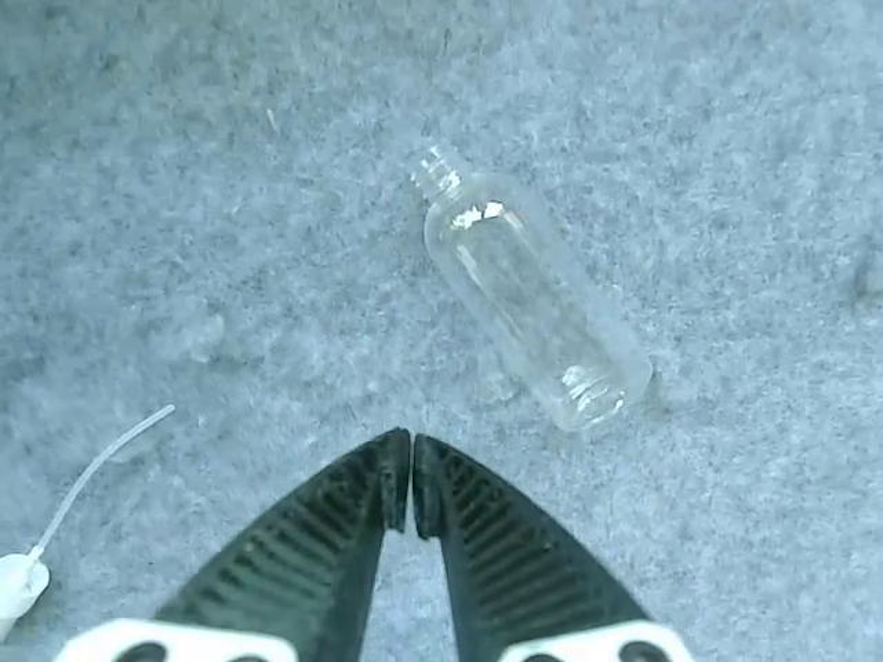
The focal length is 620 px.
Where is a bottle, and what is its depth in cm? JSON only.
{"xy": [494, 244], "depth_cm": 24.1}
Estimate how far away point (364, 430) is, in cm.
25.9
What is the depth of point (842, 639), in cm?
26.8
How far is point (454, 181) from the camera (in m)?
0.238
